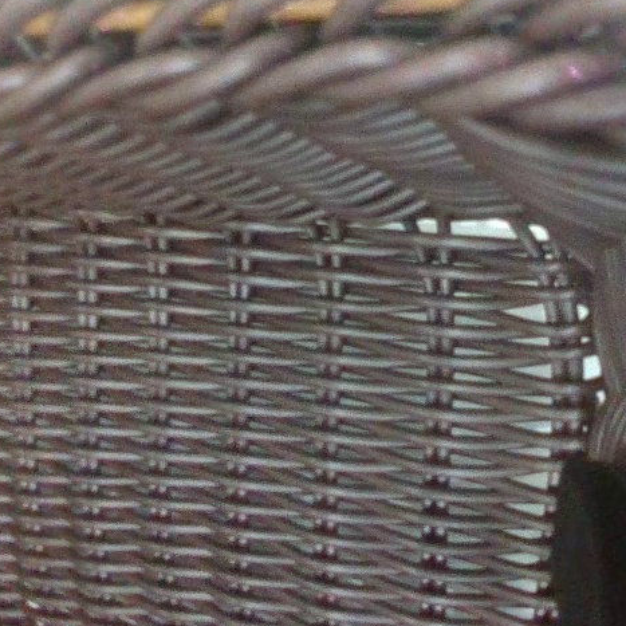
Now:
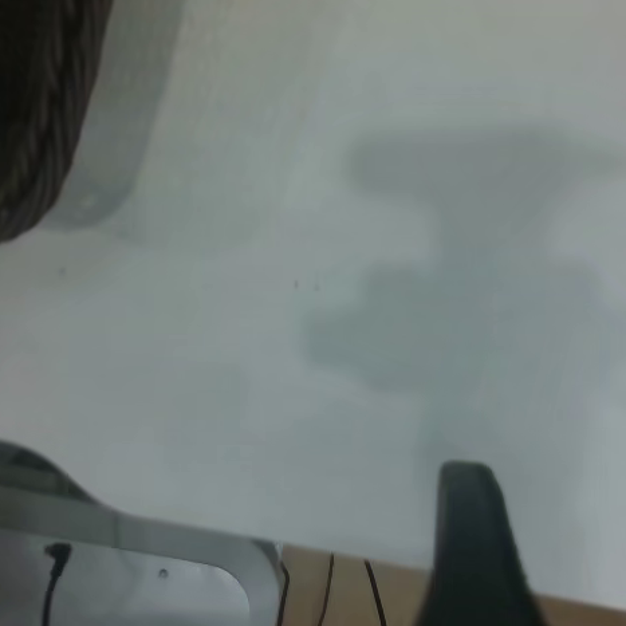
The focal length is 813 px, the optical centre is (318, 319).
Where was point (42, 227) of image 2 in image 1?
out of view
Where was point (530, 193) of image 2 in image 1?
out of view
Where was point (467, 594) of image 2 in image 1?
on the gripper
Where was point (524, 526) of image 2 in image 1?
out of view
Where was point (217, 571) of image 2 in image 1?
out of view
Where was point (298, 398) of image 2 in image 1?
out of view
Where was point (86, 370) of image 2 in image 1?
out of view
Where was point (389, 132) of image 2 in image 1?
out of view
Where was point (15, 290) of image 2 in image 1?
out of view
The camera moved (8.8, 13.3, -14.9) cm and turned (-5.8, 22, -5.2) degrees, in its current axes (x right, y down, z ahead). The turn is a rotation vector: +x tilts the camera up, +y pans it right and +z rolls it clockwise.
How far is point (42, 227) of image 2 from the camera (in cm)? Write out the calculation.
Same point in image 1: out of view, so can't triangulate
Depth: about 36.9 cm
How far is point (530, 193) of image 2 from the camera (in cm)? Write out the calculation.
Same point in image 1: out of view, so can't triangulate
Depth: about 36.4 cm
